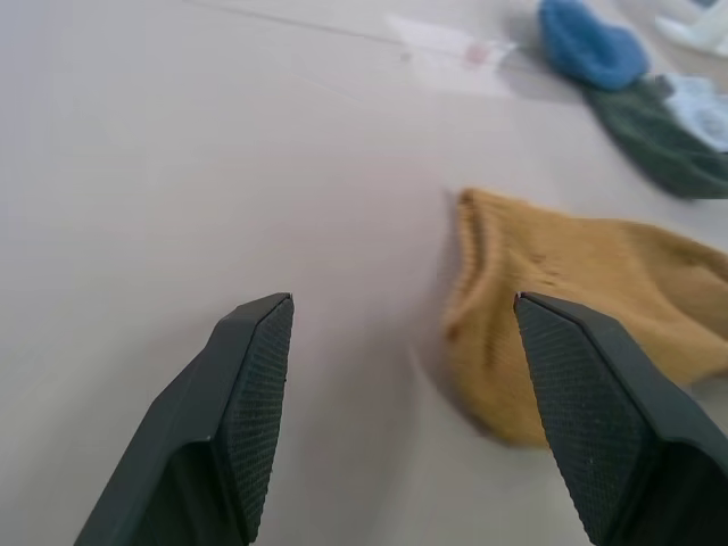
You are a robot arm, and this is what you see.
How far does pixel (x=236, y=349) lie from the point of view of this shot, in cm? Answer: 7.4 cm
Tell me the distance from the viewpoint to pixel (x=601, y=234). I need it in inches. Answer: 7.7 in
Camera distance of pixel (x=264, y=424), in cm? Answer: 7.8 cm
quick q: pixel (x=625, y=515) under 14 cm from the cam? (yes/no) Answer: yes
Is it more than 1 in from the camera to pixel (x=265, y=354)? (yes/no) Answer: yes
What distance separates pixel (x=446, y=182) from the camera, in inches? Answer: 7.1 in
